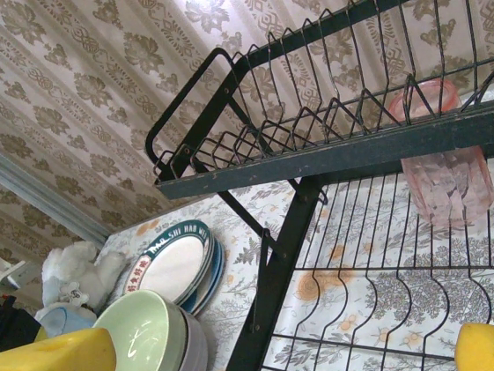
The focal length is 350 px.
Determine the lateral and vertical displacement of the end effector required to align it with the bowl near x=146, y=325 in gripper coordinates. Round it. 19cm to the left, 27cm down
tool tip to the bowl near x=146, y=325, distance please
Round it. 44cm
